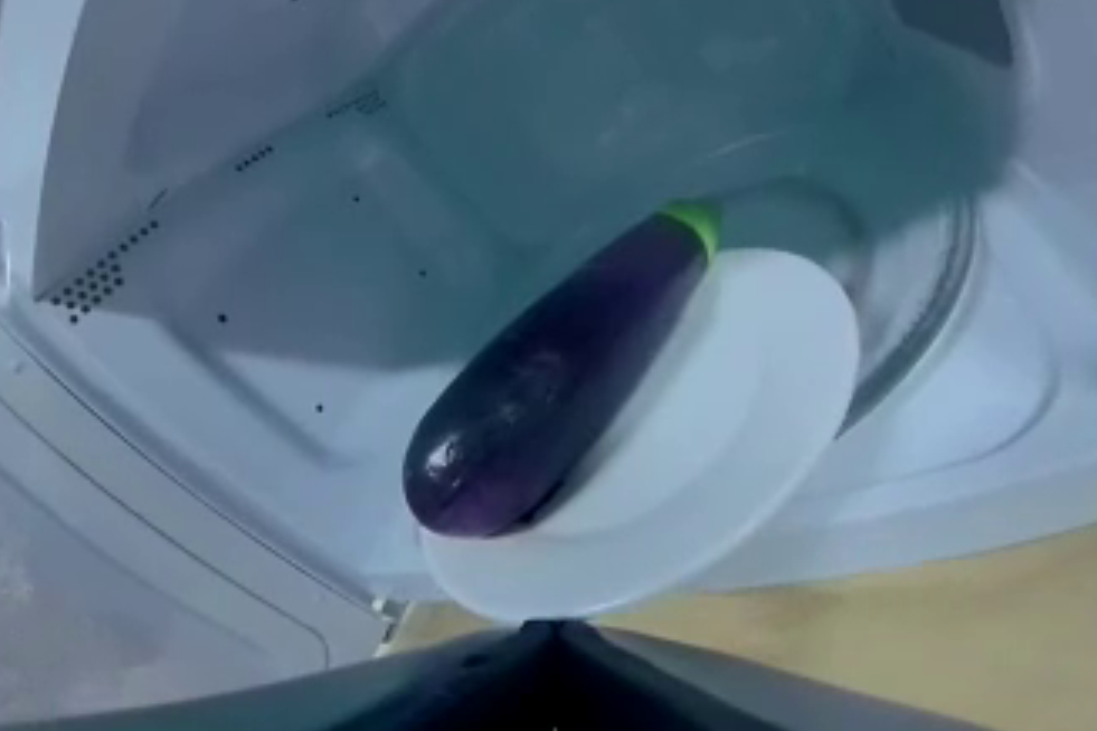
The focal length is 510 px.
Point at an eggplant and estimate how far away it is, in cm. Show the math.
Location: (541, 394)
Edges: (512, 322), (618, 408)
Span in the image = √((618 - 512)² + (408 - 322)²) = 136 px
True span ≈ 4.0 cm
Depth = focal length × true span / span in the image = 510 × 4.0 / 136 = 15.0 cm
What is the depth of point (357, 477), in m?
0.233
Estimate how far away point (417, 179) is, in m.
0.318
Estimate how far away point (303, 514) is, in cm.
20.6
